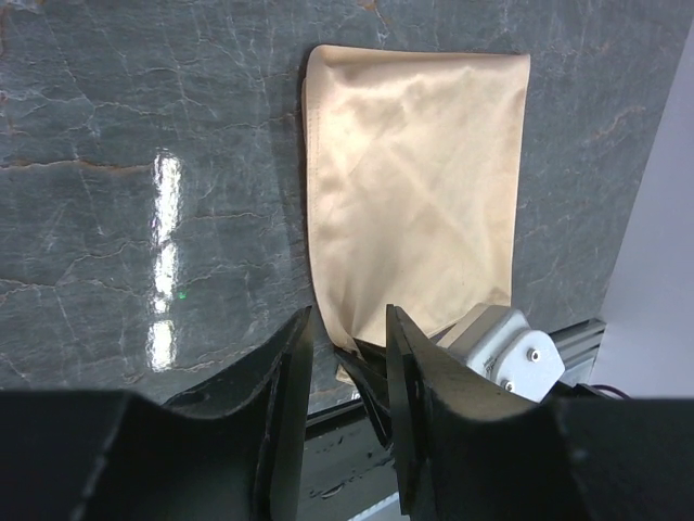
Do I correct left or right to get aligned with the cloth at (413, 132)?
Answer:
right
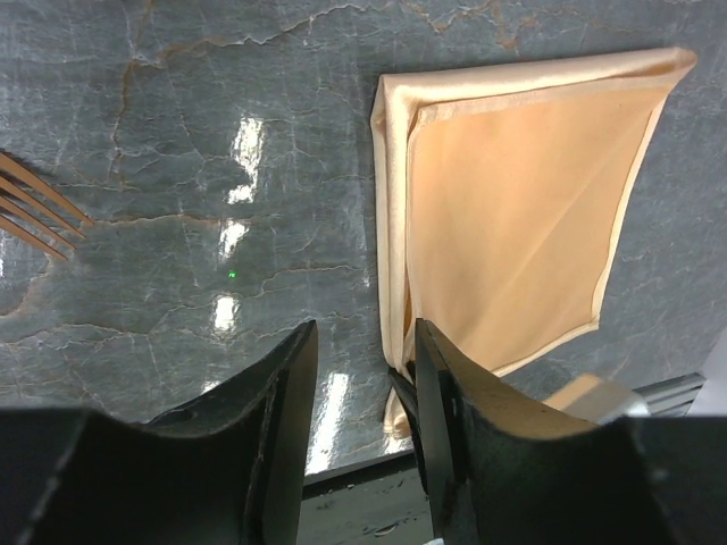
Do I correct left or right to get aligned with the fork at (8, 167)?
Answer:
left
